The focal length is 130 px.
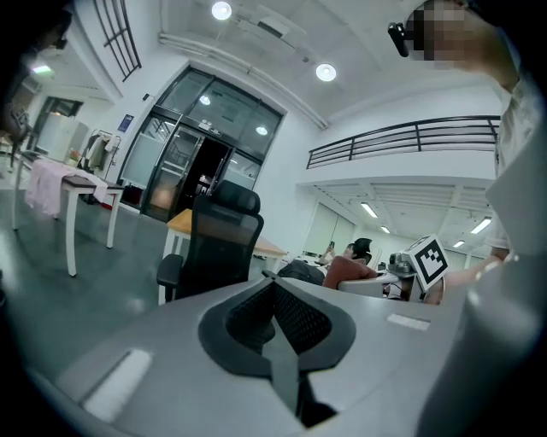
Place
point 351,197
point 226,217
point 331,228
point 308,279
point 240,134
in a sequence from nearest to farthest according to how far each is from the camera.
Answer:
point 226,217 → point 308,279 → point 240,134 → point 351,197 → point 331,228

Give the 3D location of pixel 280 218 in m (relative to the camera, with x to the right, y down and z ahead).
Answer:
(0.242, 0.010, 3.840)

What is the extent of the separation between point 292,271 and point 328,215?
4.217 metres

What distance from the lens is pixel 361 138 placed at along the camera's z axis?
8.138ft

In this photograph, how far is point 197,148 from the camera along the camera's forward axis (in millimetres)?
2780

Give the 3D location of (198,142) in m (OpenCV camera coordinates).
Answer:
(-1.868, -1.920, 2.752)

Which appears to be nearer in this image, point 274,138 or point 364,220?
point 274,138

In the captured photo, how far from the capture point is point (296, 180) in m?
3.914

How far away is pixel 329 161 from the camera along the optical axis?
10.549 feet

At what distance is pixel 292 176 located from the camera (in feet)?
12.613

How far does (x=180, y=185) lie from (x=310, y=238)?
4403mm

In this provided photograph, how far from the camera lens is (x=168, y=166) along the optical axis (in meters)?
2.537

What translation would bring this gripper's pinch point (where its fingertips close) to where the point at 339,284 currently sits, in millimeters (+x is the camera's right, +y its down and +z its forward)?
(108, 63, 86)

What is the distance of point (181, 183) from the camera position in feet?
9.010

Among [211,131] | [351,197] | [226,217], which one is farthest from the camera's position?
[351,197]

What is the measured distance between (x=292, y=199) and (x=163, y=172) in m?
3.596

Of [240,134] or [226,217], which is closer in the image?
[226,217]

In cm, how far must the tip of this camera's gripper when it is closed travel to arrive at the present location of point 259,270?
255.0

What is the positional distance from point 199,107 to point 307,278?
455.8 cm

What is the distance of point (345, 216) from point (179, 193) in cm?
619.4

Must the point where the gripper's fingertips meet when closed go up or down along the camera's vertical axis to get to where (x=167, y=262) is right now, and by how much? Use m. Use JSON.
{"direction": "down", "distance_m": 0.124}

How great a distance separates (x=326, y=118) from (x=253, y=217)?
4729mm

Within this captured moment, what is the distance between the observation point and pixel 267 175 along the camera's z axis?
3.498m

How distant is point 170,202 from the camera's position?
8.843ft

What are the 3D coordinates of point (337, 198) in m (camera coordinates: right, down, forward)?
(2.396, -0.719, 4.503)

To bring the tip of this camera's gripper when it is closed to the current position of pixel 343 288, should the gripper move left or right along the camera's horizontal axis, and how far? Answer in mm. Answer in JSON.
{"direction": "right", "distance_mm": 110}
